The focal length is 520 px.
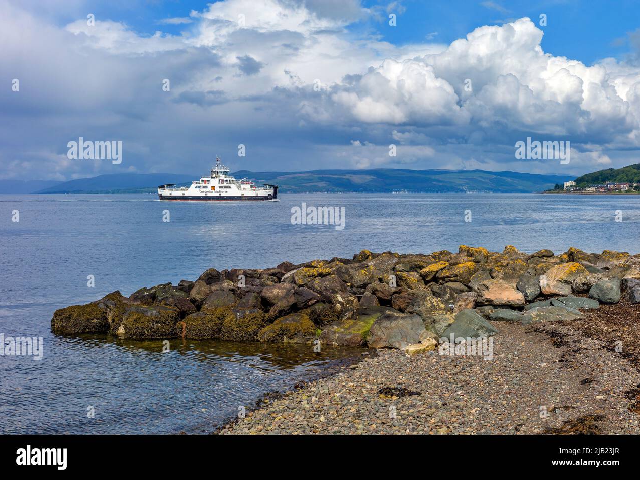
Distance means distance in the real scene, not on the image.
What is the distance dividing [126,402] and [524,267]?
689 inches

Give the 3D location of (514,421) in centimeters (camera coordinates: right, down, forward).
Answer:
(347, 325, 925)

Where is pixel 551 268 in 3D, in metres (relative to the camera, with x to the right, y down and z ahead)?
(9.15, 1.13, 20.45)

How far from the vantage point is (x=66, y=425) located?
1102cm

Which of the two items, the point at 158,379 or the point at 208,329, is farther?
the point at 208,329

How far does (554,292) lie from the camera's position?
19.7m

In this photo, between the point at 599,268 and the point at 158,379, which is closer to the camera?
the point at 158,379

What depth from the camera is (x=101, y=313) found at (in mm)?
19432

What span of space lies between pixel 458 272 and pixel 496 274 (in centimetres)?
171

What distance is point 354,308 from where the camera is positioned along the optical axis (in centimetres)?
1927

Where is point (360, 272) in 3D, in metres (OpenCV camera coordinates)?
(1.82, 1.46, 23.46)

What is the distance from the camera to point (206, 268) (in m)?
37.3

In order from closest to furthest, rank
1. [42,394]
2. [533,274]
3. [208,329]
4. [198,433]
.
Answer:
[198,433] < [42,394] < [208,329] < [533,274]

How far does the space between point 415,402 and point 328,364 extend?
4.58 metres

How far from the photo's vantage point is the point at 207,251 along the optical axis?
154ft

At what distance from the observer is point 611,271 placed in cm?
2212

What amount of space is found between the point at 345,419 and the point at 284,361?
221 inches

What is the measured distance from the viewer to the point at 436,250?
1819 inches

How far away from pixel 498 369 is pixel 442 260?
14.3m

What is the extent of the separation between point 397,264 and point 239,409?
15690 mm

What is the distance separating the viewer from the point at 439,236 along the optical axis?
5740 centimetres
